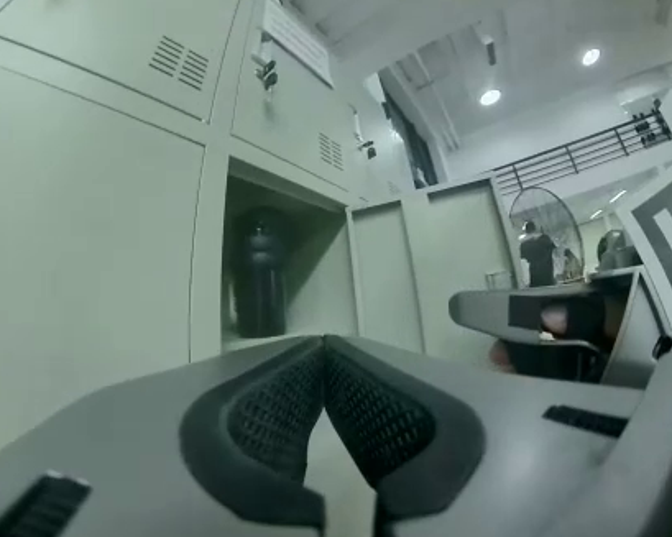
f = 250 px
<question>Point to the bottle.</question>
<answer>(x=258, y=279)</answer>
